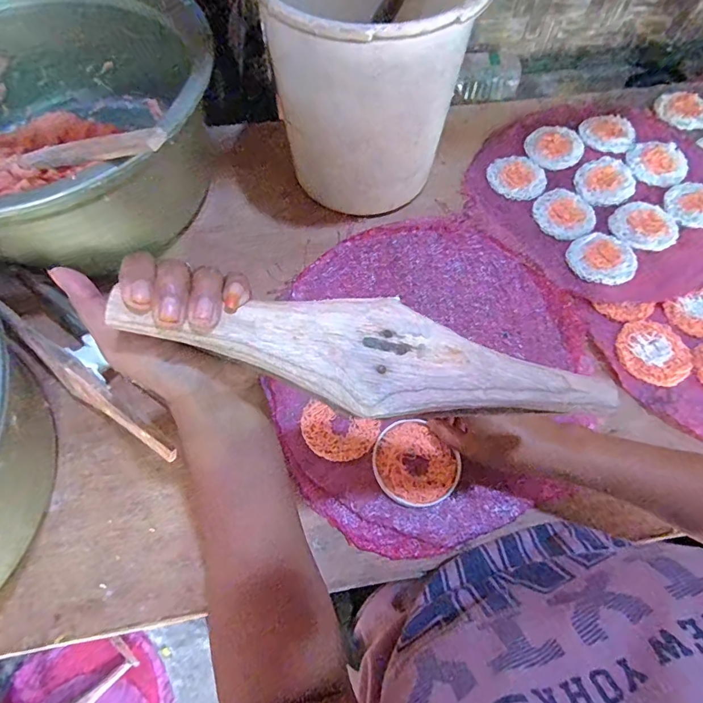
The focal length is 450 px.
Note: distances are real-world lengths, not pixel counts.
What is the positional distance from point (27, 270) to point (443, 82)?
49.2 centimetres

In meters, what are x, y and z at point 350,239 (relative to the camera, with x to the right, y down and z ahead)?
(-0.002, -0.146, 0.587)

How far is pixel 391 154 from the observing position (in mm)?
506

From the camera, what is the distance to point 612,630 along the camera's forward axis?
235 millimetres

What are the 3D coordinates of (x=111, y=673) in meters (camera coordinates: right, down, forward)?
(-0.634, 0.850, 1.186)

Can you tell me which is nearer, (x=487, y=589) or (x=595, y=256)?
(x=487, y=589)

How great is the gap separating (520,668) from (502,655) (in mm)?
11

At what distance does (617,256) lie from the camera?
22.53 inches

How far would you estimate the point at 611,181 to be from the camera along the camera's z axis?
0.633 m

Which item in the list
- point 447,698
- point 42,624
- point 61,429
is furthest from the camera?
point 61,429

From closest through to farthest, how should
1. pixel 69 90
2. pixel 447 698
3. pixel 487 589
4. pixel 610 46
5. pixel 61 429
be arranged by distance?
pixel 447 698 → pixel 487 589 → pixel 61 429 → pixel 69 90 → pixel 610 46

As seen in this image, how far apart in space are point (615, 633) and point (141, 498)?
41.1 cm

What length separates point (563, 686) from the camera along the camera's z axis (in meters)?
0.217

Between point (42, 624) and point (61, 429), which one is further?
point (61, 429)

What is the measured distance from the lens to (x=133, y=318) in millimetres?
234

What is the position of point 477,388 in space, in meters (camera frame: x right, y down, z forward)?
(0.072, 0.021, 0.256)

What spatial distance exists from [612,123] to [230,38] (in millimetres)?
575

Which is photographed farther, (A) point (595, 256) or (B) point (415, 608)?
(A) point (595, 256)

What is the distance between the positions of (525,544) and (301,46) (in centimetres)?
49.3

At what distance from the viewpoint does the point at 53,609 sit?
1.325 feet

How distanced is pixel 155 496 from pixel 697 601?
434 millimetres

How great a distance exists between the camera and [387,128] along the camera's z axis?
0.469 meters

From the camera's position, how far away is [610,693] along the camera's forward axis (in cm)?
20.9
